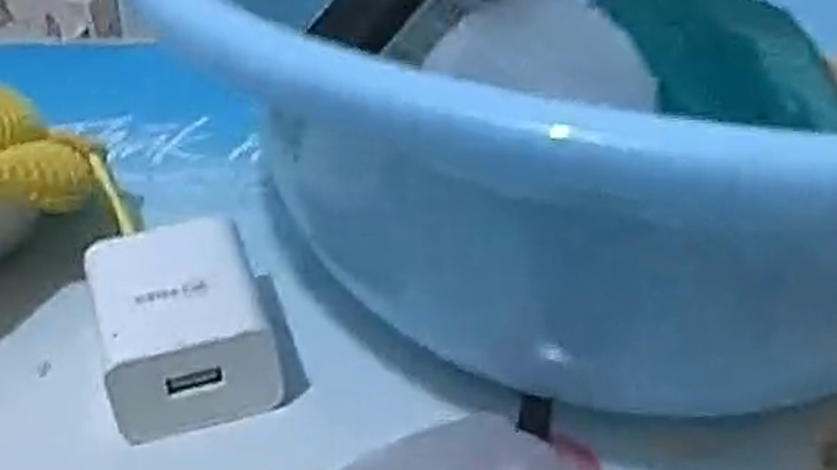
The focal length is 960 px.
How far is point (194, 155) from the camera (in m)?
0.30
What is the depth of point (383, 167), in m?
0.16
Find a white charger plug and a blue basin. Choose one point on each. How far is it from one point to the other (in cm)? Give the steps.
White charger plug: pixel (191, 353), depth ≈ 19.9 cm
Blue basin: pixel (633, 263), depth ≈ 15.4 cm
Offset in the image plane ≈ 8.2 cm
Depth offset = 19.9 − 15.4 = 4.5 cm
Distance = √(offset in the image plane² + depth offset²) = √(8.2² + 4.5²) = 9.4 cm
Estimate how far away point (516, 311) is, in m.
0.18
